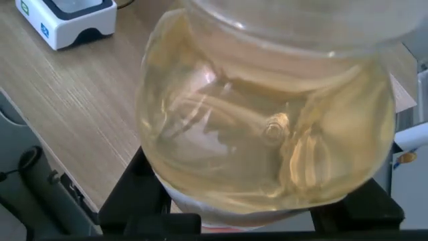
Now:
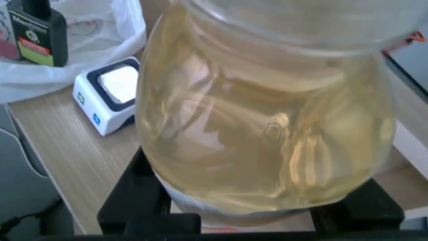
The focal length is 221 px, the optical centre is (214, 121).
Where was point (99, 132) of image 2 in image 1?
[51, 46]
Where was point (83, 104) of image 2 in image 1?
[28, 14]
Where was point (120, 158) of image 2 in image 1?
[76, 73]
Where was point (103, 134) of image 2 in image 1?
[54, 48]
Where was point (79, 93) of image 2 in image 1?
[21, 1]
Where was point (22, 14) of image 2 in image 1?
out of view
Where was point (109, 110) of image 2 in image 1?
[56, 19]
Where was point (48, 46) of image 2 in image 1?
out of view
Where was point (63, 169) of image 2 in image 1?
[13, 77]
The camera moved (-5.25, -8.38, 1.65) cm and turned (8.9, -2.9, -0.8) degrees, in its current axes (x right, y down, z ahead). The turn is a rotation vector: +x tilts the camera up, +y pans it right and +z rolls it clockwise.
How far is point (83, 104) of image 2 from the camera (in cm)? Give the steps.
Match in image 1: (28, 14)
Lens distortion: small
Corrected for the turn = (28, 14) rotated by (-8.9, 2.9, 0.8) degrees = (57, 55)
Disparity in y = 55 - 104 = -49 px
Pixels from centre = 55 - 121 = -66 px
Depth = (focal length × move down - pixels from centre × move ahead) / disparity = (221 × (-8.38) - (-66) × 1.65) / (-49) = (-1851.98 - (-108.9)) / (-49) = -1743.08 / (-49) = 35.6 cm
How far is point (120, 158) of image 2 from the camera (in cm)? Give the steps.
Match in image 1: (76, 73)
Lens distortion: small
Corrected for the turn = (76, 73) rotated by (-8.9, 2.9, 0.8) degrees = (94, 107)
Disparity in y = 107 - 158 = -51 px
Pixels from centre = 107 - 121 = -14 px
Depth = (focal length × move down - pixels from centre × move ahead) / disparity = (221 × (-8.38) - (-14) × 1.65) / (-51) = (-1851.98 - (-23.1)) / (-51) = -1828.88 / (-51) = 35.9 cm
